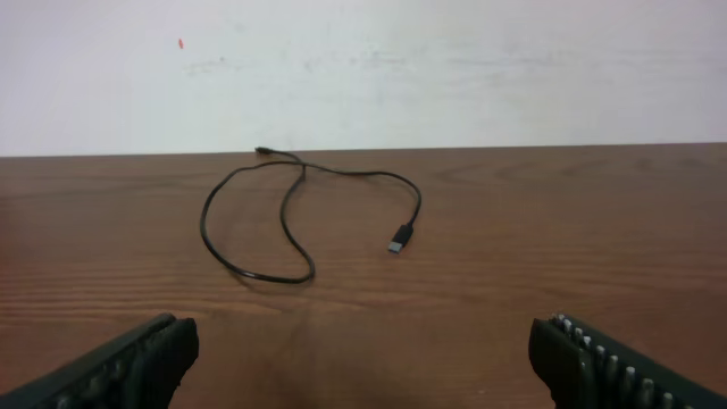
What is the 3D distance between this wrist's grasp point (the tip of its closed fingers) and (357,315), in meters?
0.228

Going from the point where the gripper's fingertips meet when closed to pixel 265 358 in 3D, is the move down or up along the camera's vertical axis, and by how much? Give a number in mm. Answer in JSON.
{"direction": "down", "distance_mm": 82}

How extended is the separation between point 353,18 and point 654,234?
1.544ft

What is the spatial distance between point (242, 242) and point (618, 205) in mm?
473

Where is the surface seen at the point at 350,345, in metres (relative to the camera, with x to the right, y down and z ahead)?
(-0.012, 0.110, 0.290)

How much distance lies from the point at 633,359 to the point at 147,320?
33.9 cm

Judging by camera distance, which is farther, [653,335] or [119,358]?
[653,335]

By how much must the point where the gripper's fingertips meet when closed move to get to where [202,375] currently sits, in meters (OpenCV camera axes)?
(-0.117, 0.089, 0.170)

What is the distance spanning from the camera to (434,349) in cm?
28.8

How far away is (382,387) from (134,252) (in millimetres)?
291

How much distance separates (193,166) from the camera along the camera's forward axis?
55.5 cm

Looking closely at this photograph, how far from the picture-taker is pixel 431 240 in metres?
0.408

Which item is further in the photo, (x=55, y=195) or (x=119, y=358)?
(x=55, y=195)

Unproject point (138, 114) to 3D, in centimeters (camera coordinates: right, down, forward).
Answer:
(-34.9, -13.9, 55.9)

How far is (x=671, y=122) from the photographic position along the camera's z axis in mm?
646

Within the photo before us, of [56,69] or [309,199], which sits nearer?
[309,199]

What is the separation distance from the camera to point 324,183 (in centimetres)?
51.6

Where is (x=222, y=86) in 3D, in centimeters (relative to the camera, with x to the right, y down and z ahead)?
(-21.5, -17.7, 54.9)

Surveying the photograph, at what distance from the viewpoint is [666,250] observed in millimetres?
399

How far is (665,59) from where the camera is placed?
588mm

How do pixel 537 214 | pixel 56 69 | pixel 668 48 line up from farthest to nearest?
pixel 668 48, pixel 56 69, pixel 537 214

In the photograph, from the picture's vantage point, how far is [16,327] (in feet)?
0.980

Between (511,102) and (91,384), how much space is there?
2.102ft

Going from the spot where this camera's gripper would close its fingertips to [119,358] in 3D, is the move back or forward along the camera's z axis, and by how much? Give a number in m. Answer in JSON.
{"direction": "back", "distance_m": 0.027}

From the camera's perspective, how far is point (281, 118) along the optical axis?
22.88 inches

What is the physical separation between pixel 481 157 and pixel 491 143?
0.176 ft

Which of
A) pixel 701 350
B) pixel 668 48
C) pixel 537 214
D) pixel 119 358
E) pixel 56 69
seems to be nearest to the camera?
pixel 119 358
